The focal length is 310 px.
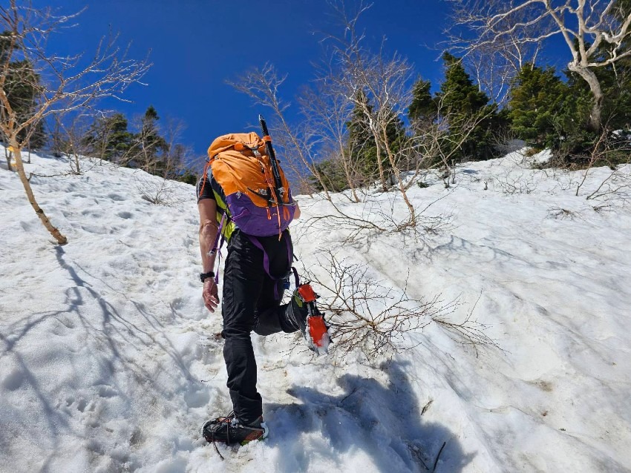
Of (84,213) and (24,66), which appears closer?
(24,66)

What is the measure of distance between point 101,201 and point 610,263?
27.1 feet

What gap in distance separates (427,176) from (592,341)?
10576 mm

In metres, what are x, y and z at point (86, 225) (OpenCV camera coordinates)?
(-3.42, -0.16, 4.60)

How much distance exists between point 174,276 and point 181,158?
61.0ft

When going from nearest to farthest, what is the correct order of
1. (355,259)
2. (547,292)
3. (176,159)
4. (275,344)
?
(275,344) → (547,292) → (355,259) → (176,159)

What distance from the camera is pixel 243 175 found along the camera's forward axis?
178cm

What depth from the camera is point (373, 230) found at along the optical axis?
5.10 meters

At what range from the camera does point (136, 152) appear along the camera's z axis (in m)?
18.7

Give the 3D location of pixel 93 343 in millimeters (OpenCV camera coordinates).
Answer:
(-1468, 708, 2037)

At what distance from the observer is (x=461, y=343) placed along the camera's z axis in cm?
269

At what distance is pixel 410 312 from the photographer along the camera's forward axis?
3.03 metres

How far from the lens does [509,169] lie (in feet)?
37.1

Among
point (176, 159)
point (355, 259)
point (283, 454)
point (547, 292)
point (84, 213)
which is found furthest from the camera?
point (176, 159)

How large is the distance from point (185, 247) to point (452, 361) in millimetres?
3981

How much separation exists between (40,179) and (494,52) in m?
24.3

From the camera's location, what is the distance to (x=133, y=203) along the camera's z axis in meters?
6.51

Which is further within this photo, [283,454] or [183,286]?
[183,286]

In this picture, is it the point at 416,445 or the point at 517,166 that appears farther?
the point at 517,166

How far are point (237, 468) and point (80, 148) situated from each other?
14.2m

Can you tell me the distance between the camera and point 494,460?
162 centimetres

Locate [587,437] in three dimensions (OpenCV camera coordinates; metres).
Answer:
(1.57, 1.16, 1.78)

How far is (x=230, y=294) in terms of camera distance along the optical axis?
5.90 ft
